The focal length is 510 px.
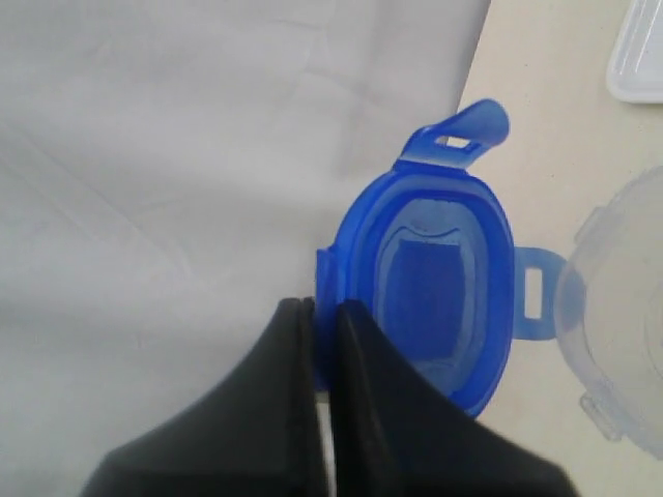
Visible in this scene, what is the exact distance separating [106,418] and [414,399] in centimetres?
50.5

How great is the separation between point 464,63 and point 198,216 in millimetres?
335

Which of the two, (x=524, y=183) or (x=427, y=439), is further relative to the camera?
(x=524, y=183)

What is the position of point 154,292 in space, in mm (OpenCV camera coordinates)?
(-168, 65, 495)

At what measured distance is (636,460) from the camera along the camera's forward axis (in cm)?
30.8

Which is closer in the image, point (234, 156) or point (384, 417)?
point (384, 417)

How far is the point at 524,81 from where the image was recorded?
1.602ft

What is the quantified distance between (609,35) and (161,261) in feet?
1.422

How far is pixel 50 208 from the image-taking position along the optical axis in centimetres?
45.6

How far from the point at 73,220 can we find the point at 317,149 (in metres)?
0.240

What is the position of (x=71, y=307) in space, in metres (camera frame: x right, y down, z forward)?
(-0.236, 0.075, 0.472)

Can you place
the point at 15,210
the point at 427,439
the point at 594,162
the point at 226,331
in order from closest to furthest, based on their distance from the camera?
1. the point at 427,439
2. the point at 594,162
3. the point at 15,210
4. the point at 226,331

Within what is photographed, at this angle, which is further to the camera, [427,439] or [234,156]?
[234,156]

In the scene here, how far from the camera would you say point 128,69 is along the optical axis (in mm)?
464

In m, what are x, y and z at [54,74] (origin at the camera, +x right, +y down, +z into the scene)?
(-0.238, -0.131, 0.446)

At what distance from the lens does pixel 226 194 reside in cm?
50.5

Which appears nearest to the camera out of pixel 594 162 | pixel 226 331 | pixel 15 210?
pixel 594 162

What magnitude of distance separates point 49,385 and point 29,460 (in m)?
0.074

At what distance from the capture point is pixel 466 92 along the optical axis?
0.572 metres

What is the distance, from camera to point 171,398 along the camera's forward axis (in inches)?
20.26

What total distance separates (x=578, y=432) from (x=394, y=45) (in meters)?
0.396

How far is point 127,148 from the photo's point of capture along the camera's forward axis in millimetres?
471

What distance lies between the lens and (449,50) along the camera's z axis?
1.841 feet
